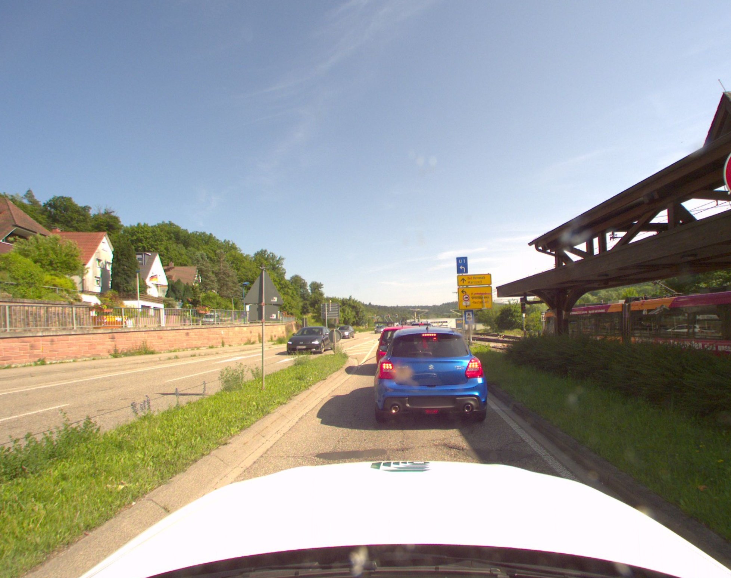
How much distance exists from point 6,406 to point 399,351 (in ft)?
27.3

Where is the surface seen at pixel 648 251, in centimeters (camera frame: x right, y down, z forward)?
(523, -68, 632)

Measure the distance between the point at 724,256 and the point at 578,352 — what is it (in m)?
3.25

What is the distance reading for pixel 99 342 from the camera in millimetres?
17498

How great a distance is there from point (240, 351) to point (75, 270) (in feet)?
55.8

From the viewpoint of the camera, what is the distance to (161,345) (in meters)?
20.8

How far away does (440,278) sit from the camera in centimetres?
1934

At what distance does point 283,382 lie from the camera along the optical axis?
837cm

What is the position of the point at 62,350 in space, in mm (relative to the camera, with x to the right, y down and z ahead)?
(-12441, 2611, 15965)

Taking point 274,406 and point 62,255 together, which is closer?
point 274,406

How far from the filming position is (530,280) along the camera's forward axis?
443 inches

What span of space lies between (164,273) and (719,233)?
89732 mm

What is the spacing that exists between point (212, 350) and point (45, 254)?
15808mm

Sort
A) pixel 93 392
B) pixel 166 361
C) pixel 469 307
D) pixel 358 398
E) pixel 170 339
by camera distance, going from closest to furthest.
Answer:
pixel 358 398 → pixel 93 392 → pixel 166 361 → pixel 469 307 → pixel 170 339

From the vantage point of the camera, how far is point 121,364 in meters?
15.3

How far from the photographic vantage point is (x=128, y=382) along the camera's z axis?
1079 cm

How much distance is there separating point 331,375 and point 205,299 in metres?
64.5

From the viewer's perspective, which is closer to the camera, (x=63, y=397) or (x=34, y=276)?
(x=63, y=397)

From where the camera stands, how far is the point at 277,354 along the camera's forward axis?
785 inches

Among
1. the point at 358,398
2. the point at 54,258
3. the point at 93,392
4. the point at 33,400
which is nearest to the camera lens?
the point at 358,398

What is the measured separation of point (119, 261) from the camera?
55056 mm

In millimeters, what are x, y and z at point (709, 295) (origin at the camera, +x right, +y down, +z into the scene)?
(15499, 269, 15037)

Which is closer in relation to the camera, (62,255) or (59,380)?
(59,380)
